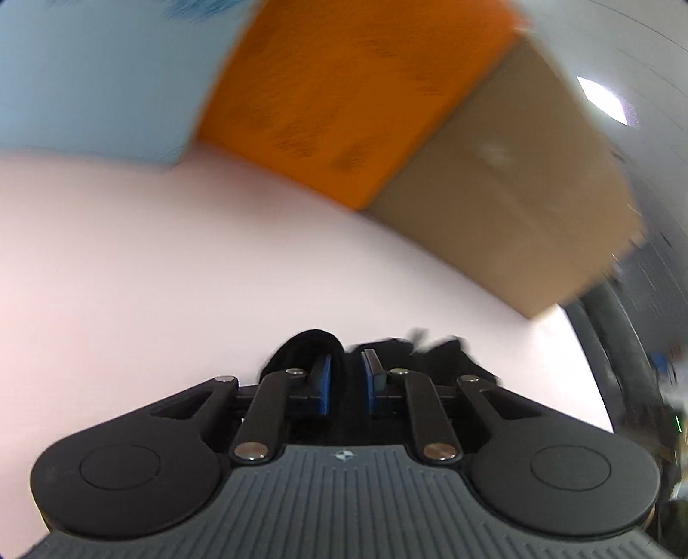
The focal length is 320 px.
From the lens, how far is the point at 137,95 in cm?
18.2

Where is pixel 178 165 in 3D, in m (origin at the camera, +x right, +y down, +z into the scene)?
(-0.147, -0.106, 0.240)

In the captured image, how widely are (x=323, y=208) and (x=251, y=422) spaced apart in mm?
281

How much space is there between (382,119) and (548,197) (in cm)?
24.3

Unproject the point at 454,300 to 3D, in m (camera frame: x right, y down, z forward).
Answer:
(0.130, 0.017, 0.371)

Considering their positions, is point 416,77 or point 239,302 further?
point 416,77

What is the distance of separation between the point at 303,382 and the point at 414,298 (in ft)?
0.78

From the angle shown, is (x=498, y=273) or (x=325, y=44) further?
(x=498, y=273)

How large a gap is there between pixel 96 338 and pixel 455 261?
422 mm

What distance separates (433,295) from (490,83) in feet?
0.82

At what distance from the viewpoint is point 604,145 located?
0.28 m

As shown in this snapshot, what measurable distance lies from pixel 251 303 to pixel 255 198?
0.372 ft

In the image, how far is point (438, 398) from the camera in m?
0.08

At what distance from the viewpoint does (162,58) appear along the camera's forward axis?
16.5 cm

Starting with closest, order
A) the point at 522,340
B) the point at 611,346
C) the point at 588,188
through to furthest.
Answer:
the point at 588,188 → the point at 522,340 → the point at 611,346

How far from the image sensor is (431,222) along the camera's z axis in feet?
1.31

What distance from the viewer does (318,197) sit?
1.118 ft

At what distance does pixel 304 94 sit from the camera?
280mm

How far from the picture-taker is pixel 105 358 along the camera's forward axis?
0.420 ft

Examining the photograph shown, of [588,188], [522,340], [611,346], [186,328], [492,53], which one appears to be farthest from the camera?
[611,346]

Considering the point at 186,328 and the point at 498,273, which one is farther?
the point at 498,273

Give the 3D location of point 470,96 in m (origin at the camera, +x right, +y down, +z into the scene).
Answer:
(0.133, -0.204, 0.283)

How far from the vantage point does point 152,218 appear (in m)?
0.19
